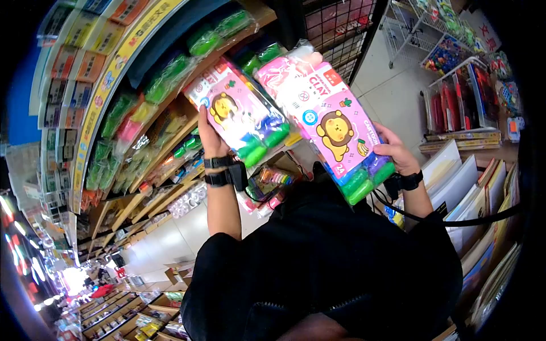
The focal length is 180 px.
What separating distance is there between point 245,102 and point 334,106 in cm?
17.6

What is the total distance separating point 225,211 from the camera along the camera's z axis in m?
0.395

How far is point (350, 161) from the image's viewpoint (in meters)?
0.289

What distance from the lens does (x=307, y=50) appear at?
272 millimetres

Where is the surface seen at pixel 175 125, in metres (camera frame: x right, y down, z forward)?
(-0.275, -0.133, 0.476)

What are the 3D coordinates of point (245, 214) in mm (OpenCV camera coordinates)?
(-105, 247, 914)

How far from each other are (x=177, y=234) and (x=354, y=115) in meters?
2.569

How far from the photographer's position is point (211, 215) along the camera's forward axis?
1.295 ft

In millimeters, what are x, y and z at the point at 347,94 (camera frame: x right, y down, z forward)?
(148, -134, 271)

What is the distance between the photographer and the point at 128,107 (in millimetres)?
262

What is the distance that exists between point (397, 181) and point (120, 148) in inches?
26.78

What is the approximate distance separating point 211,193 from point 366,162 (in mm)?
341

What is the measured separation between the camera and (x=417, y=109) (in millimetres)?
1152

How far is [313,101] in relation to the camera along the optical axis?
0.275m

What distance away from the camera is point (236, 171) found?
0.384 metres

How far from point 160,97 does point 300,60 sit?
0.283 m

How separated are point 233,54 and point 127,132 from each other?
0.345 metres

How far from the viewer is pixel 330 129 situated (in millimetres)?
282
